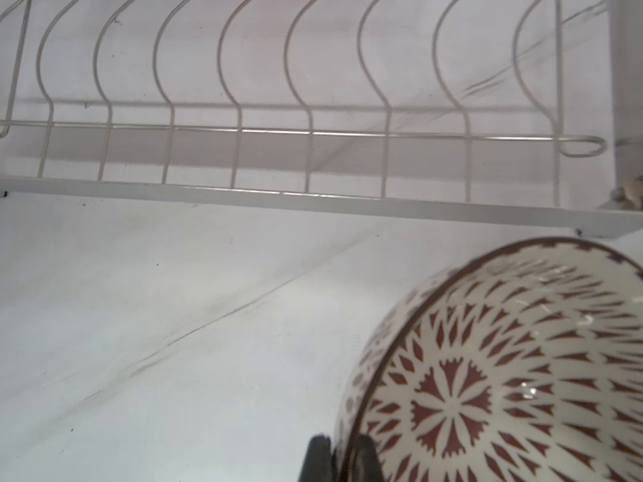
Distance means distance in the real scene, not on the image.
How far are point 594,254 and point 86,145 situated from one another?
29.2 cm

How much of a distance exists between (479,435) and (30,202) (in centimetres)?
29.9

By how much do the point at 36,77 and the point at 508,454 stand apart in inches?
14.00

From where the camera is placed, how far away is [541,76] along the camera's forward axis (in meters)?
0.213

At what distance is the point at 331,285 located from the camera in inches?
8.78

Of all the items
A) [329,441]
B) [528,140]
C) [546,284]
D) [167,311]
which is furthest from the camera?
[167,311]

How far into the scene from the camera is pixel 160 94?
0.855ft

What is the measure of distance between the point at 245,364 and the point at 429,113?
6.78 inches

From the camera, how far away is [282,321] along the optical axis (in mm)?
226

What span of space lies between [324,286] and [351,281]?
0.016 m

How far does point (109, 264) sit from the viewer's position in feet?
0.828

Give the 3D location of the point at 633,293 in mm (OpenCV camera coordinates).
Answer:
(87, 14, 105)

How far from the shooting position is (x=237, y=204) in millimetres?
238

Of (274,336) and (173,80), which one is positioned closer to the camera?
(274,336)

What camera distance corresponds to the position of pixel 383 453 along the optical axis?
131mm

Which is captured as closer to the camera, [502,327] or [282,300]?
[502,327]

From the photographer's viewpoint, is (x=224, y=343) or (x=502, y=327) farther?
(x=224, y=343)

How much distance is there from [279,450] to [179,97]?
0.212 meters

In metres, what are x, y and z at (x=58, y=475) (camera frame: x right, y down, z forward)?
(-0.155, 0.131, 0.239)

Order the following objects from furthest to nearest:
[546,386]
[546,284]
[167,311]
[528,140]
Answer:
[167,311]
[528,140]
[546,386]
[546,284]

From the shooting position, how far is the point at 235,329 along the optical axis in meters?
0.231

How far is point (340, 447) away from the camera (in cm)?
8.6

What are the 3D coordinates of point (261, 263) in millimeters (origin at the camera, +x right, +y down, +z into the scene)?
(-35, 12, 233)
